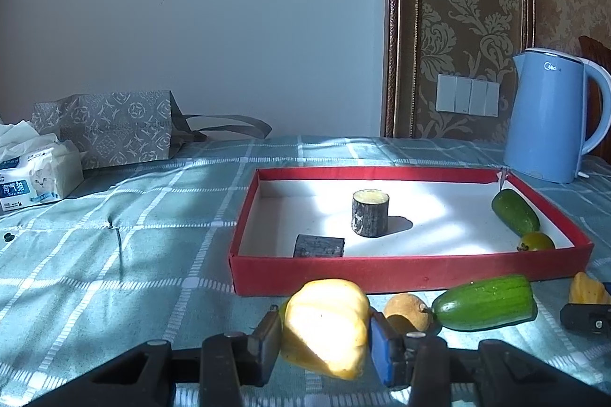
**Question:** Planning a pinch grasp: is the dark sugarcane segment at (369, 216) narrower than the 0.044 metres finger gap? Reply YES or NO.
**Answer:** YES

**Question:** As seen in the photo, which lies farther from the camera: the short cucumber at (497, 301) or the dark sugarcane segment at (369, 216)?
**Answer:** the dark sugarcane segment

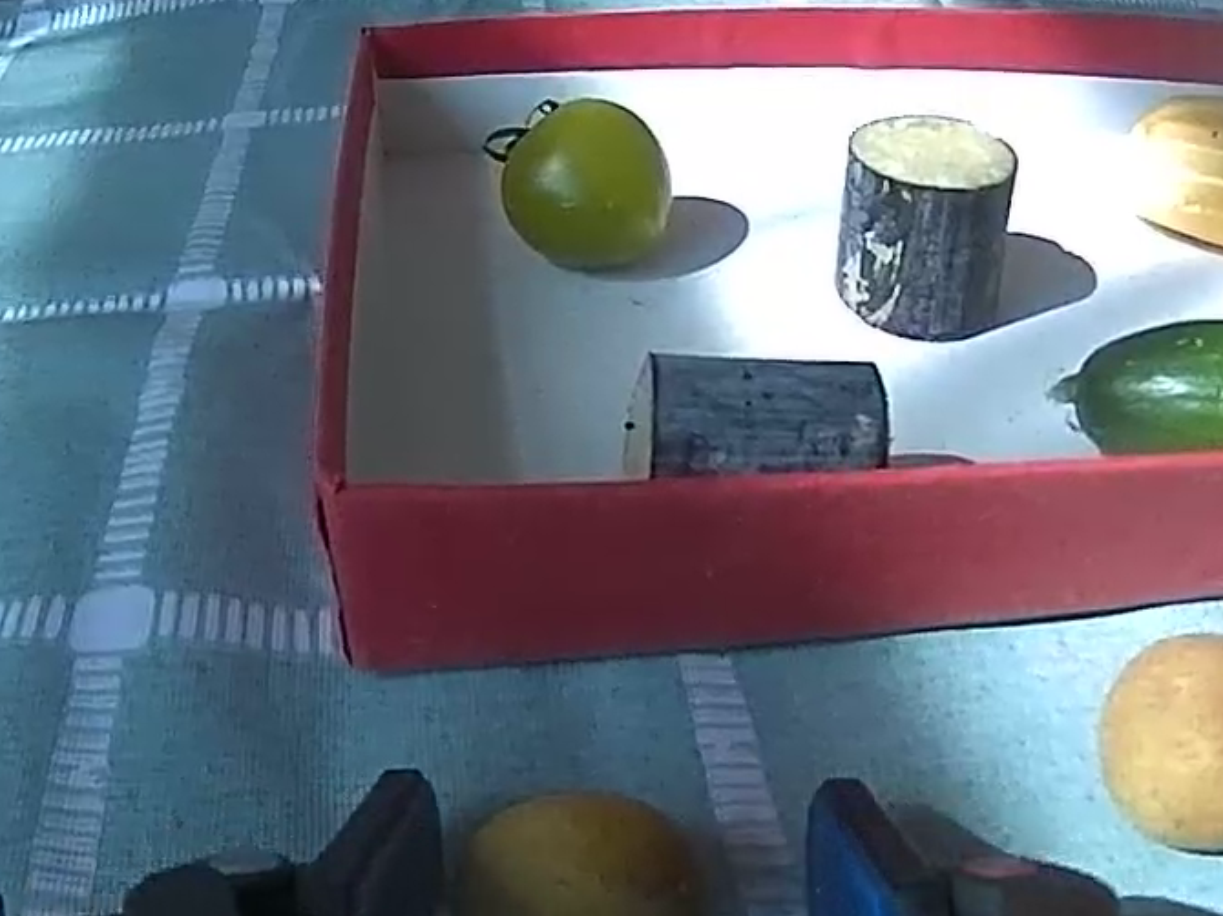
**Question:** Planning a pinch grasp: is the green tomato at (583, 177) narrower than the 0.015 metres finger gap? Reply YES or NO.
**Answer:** NO

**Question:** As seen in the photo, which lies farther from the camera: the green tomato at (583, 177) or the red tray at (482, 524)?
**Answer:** the green tomato

